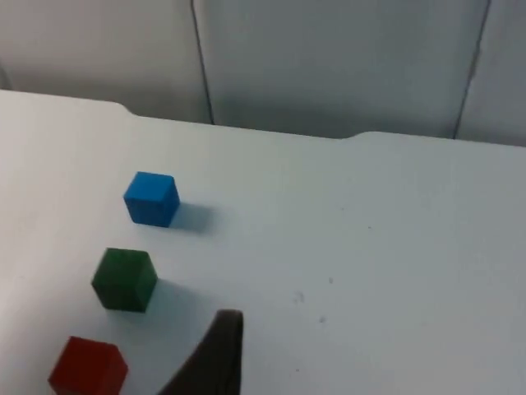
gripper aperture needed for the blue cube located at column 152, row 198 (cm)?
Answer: 7.1 cm
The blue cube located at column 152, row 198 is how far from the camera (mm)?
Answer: 620 mm
